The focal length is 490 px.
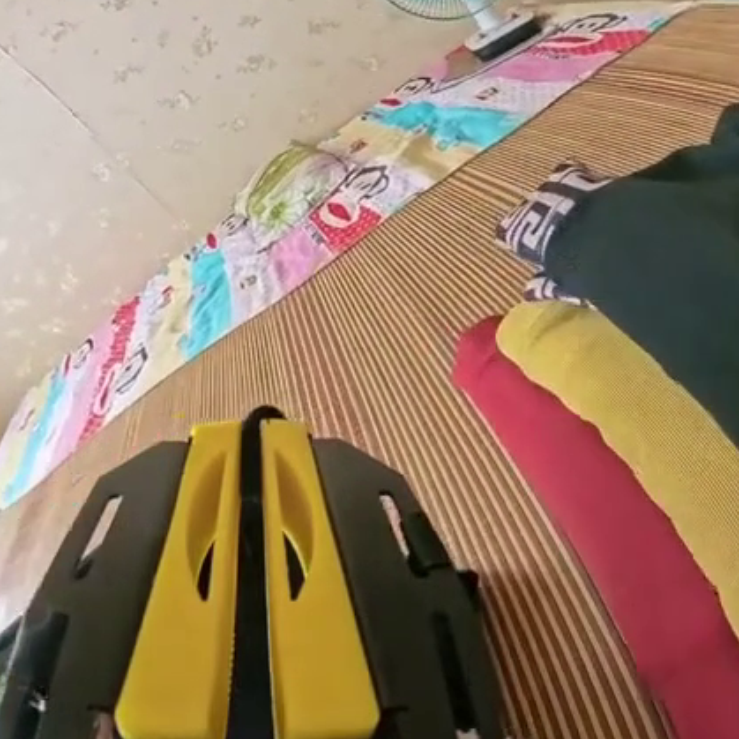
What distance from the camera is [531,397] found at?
352 mm

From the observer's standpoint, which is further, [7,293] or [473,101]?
[7,293]

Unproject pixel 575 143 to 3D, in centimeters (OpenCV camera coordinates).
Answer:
(33.7, -35.2, 73.3)

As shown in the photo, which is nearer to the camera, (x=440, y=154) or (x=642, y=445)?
(x=642, y=445)

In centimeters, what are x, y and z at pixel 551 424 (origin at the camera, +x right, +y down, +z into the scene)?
(12.2, 3.3, 32.7)

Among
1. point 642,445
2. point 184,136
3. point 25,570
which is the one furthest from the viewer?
point 184,136

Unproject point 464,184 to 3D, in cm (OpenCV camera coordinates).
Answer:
(17.3, -31.7, 84.4)

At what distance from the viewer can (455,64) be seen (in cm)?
145.5

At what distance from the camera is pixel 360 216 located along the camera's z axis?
3.373 feet

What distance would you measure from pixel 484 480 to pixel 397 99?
1.45m

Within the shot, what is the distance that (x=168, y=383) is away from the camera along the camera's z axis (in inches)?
37.17

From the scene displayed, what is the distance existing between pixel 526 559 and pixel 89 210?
175.7 centimetres

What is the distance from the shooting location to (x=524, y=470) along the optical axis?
35.5cm

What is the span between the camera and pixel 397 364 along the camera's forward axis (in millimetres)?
597

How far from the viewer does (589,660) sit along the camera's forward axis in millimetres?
267

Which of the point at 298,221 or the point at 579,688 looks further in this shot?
the point at 298,221

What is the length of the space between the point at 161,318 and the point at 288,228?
442mm

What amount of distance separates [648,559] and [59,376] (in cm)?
193.2

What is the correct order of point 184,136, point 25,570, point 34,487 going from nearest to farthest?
point 25,570, point 34,487, point 184,136

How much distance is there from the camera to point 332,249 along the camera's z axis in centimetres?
100.9

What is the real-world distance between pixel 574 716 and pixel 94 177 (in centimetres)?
184.4

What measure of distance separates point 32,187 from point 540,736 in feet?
6.37

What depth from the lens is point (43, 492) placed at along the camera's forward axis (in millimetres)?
943
